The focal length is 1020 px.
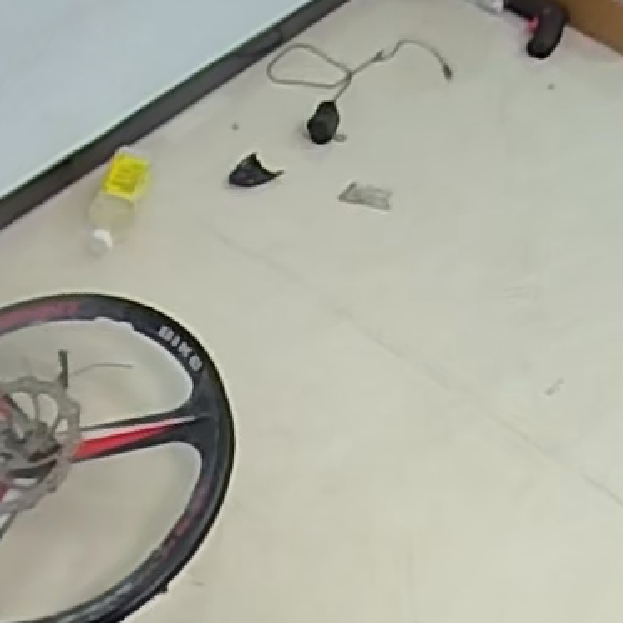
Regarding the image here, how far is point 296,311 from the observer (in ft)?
4.36

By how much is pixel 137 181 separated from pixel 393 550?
0.60 meters

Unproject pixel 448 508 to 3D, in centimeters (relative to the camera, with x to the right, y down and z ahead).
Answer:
(14.8, 21.4, 112.3)

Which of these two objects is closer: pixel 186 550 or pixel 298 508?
pixel 186 550

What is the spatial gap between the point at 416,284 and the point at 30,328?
0.47 meters

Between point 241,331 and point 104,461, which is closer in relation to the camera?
point 104,461

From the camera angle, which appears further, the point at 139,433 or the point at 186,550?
the point at 139,433

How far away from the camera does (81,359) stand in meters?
1.20

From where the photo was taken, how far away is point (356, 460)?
3.687 feet

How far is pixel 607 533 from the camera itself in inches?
45.13

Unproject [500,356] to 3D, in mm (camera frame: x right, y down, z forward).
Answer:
(226, 54, 1247)

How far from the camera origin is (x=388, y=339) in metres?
1.25

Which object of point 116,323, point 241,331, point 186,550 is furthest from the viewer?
point 241,331

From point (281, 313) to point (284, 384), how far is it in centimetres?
11.6

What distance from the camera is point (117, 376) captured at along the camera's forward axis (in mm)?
1209

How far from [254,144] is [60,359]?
472mm

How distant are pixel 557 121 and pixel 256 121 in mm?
442

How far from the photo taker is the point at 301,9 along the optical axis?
5.435 feet

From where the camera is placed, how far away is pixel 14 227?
127.6 centimetres

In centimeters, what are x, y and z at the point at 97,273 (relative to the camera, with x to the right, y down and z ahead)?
(-27.8, -5.0, 131.9)

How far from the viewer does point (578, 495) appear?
1169 millimetres

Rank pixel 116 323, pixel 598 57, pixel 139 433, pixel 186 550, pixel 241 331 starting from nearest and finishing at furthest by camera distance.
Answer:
pixel 186 550 → pixel 139 433 → pixel 116 323 → pixel 241 331 → pixel 598 57

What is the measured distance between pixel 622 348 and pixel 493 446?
9.39 inches
